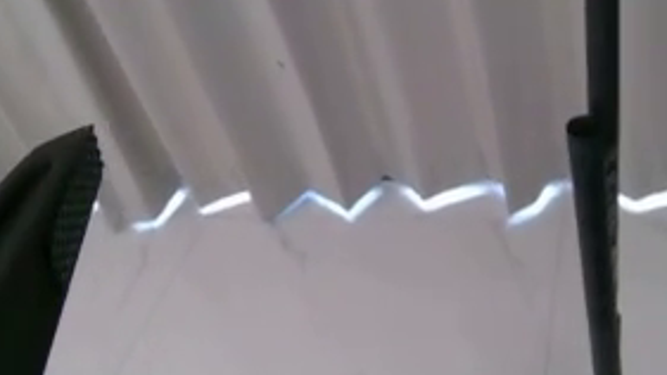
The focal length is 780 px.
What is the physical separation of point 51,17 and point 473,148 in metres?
0.778

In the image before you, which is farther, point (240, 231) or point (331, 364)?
point (240, 231)

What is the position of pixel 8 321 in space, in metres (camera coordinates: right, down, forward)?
(-0.071, 0.029, 0.167)

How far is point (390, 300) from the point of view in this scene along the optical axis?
1338 mm

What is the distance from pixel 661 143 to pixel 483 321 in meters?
0.419

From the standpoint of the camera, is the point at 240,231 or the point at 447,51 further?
the point at 240,231

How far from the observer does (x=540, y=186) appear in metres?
1.406

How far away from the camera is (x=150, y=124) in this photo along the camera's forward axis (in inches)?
59.48

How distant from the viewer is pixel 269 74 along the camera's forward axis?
1.342 m

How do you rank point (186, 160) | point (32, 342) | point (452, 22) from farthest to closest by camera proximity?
point (186, 160)
point (452, 22)
point (32, 342)

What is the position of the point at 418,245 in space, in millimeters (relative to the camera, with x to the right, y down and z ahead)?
(156, 108, 1415)

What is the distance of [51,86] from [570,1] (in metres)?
0.935

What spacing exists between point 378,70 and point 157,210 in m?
0.602

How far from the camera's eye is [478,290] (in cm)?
131.2

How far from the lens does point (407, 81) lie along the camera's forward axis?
1.289 m

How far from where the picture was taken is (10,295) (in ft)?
0.555

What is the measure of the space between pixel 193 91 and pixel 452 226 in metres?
0.535

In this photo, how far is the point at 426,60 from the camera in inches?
49.48

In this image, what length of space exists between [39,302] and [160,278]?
134.2cm

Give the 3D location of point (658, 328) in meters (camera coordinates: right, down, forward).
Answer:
(0.502, 0.219, 1.189)

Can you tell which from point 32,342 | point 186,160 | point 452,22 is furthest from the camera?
point 186,160

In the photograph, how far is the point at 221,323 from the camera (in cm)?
137.5

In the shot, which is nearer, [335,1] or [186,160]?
[335,1]
